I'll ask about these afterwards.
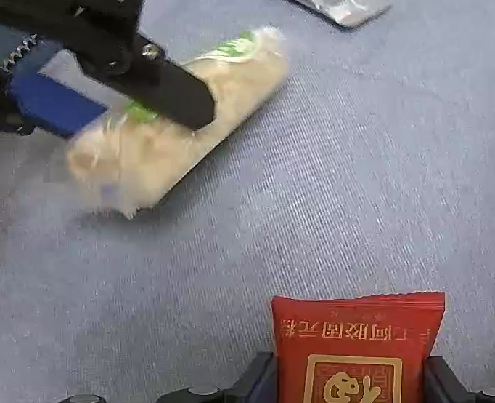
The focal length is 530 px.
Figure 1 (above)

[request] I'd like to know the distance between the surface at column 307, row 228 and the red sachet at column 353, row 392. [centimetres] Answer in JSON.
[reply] {"estimate_cm": 10.2}
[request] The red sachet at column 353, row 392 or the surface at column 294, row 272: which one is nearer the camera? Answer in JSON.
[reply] {"estimate": "red sachet at column 353, row 392"}
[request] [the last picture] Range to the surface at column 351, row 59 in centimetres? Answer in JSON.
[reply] {"estimate_cm": 27.6}
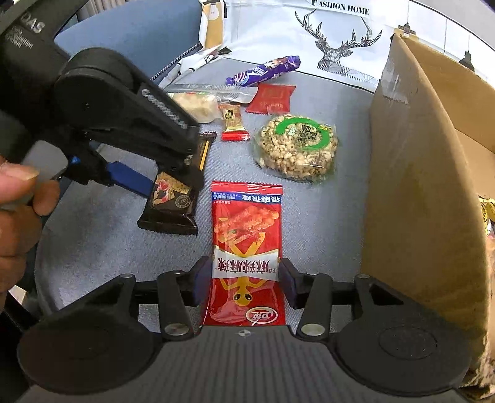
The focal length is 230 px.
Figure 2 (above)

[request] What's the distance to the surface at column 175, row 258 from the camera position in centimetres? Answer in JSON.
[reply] {"estimate_cm": 18.2}
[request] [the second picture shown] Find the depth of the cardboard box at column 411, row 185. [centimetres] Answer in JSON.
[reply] {"estimate_cm": 11.5}
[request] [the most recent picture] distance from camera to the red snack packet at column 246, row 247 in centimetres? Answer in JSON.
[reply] {"estimate_cm": 14.7}
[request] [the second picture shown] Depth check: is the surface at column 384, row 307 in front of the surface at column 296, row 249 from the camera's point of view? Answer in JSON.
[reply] {"estimate": true}
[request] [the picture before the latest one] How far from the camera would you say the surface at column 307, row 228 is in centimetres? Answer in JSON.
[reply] {"estimate_cm": 21.6}
